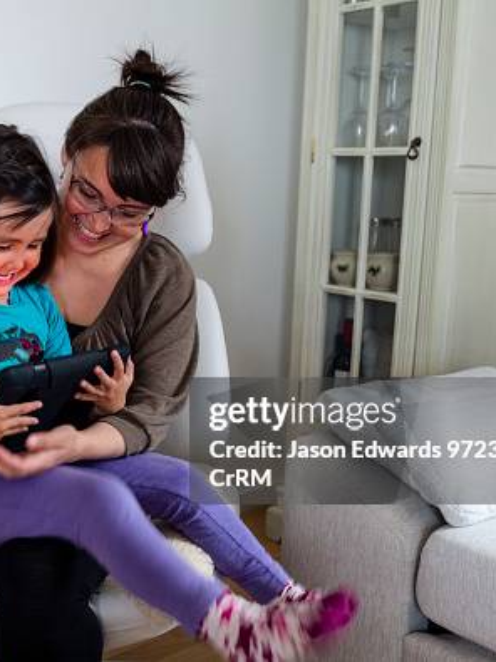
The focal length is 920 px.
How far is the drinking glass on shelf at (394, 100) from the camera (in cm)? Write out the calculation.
Endpoints: (396, 63), (392, 146)
Actual size: about 19.0 cm
Size in pixels = sqrt((396 - 392)^2 + (146 - 63)^2) = 83 px
Depth = focal length * actual size / size in pixels = 920 * 19.0 / 83 = 210.6 cm
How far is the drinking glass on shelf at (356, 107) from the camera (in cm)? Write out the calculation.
Endpoints: (356, 68), (350, 146)
Actual size: about 18.6 cm
Size in pixels = sqrt((356 - 350)^2 + (146 - 68)^2) = 78 px
Depth = focal length * actual size / size in pixels = 920 * 18.6 / 78 = 219.4 cm
